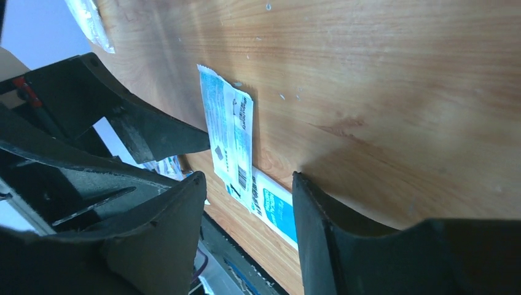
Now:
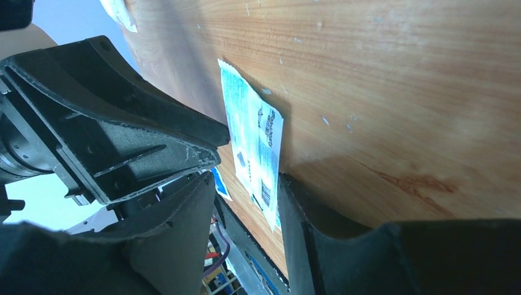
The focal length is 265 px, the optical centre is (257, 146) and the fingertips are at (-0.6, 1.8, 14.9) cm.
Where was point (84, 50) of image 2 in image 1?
[73, 67]
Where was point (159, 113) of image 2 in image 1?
[146, 123]
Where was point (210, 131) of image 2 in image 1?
[193, 138]
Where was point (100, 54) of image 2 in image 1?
[90, 69]
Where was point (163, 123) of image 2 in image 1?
[148, 133]
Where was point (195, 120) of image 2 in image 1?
[180, 128]
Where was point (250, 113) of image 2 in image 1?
[226, 105]
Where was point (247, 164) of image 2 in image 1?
[224, 155]
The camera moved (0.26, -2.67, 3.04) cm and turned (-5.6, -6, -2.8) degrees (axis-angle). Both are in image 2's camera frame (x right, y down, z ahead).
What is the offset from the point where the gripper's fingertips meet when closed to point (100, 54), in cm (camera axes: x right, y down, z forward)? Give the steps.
Same point in image 1: (90, 69)
Lens distortion: small
Without the rotation = (90, 69) rotated by (5.6, 6, 2.8) degrees = (126, 38)
Parallax in x = 126 − 100 = 26 px
Pixels from centre = 126 − 257 = -131 px
Depth = (focal length × move right − pixels from centre × move ahead) / parallax = (265 × 0.26 − (-131) × 3.04) / 26 = (68.9 − (-398.24)) / 26 = 467.14 / 26 = 18.0 cm
Right of the camera = (x − centre x) × depth / focal length = (100 − 257) × 18.0 / 265 = -10.7 cm
Down from the camera = (y − centre y) × depth / focal length = (54 − 146) × 18.0 / 265 = -6.2 cm
From the fingertips = (right, down, depth) − fingertips = (-10.7, -6.2, 18.0) − (-0.6, 1.8, 14.9) = (-10.1, -8.0, 3.1) cm
Would closing now pinch that exact spot? no
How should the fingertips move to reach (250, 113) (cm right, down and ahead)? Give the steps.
Same point in image 1: (226, 105)
Lens distortion: small
Without the rotation = (226, 105) rotated by (5.6, 6, 2.8) degrees = (256, 78)
Parallax in y = 78 − 113 = -35 px
Pixels from centre = 78 − 146 = -68 px
Depth = (focal length × move down − pixels from centre × move ahead) / parallax = (265 × (-2.67) − (-68) × 3.04) / (-35) = (-707.55 − (-206.72)) / (-35) = -500.83 / (-35) = 14.3 cm
Right of the camera = (x − centre x) × depth / focal length = (250 − 257) × 14.3 / 265 = -0.4 cm
Down from the camera = (y − centre y) × depth / focal length = (113 − 146) × 14.3 / 265 = -1.8 cm
From the fingertips = (right, down, depth) − fingertips = (-0.4, -1.8, 14.3) − (-0.6, 1.8, 14.9) = (0.2, -3.6, -0.6) cm
Would closing now pinch that exact spot? no
